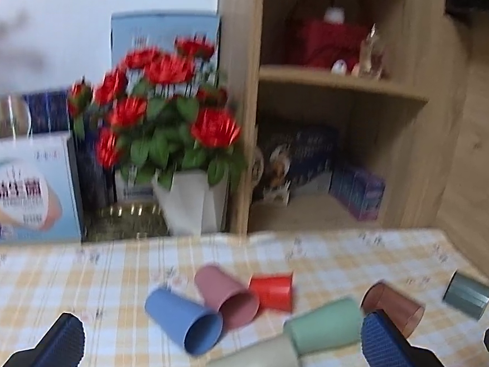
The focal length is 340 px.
Operator: If the box drawn around the grey-green cup seen at (329, 326) is expanded until it covers the pink cup seen at (215, 281) too, which vertical edge of the box stays where it was, the left or right one?
Robot: right
Operator: Suppose the grey-green cup seen at (329, 326) stays put and the blue cup seen at (184, 326) is blown toward it. Would the blue cup seen at (184, 326) drift to the right in the photo?
Robot: yes
Operator: Suppose a toss meant for the red cup seen at (274, 291) hit the blue cup seen at (184, 326) instead. Did it go wide to the left or right of the target, as seen by the camera?
Robot: left
